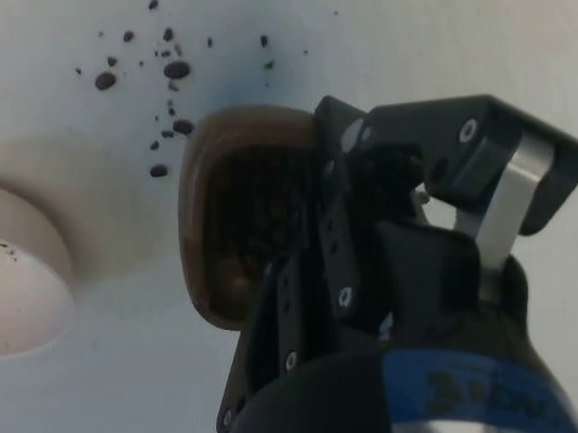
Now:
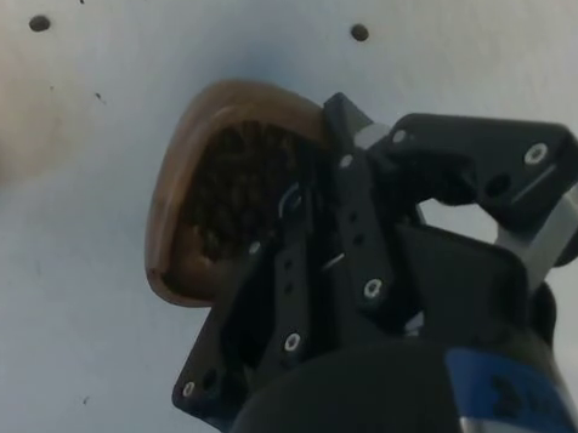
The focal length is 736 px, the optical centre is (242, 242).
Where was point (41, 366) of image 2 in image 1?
[72, 423]
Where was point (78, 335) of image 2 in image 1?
[114, 399]
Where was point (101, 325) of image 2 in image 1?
[138, 392]
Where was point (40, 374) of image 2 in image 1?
[68, 428]
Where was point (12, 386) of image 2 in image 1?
out of view
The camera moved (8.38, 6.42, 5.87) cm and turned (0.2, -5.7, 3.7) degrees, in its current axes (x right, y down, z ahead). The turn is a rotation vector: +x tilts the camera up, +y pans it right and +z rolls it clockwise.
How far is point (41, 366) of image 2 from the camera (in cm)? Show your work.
In image 1: (72, 423)
Lens distortion: small
With the camera's turn undone = (72, 423) rotated by (-0.2, 5.7, -3.7) degrees = (159, 431)
Shift in x = 159 − 41 = 118 px
Pixels from centre = 159 − 242 = -83 px
Depth = (focal length × move right − pixels from centre × move ahead) ÷ shift = (736 × 8.38 − (-83) × 5.87) ÷ 118 = (6167.68 − (-487.21)) ÷ 118 = 6654.89 ÷ 118 = 56.4 cm
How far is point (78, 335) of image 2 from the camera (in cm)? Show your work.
In image 1: (114, 399)
Lens distortion: small
With the camera's turn undone = (114, 399) rotated by (-0.2, 5.7, -3.7) degrees = (199, 405)
Shift in x = 199 − 78 = 121 px
Pixels from centre = 199 − 242 = -43 px
Depth = (focal length × move right − pixels from centre × move ahead) ÷ shift = (736 × 8.38 − (-43) × 5.87) ÷ 121 = (6167.68 − (-252.41)) ÷ 121 = 6420.09 ÷ 121 = 53.1 cm
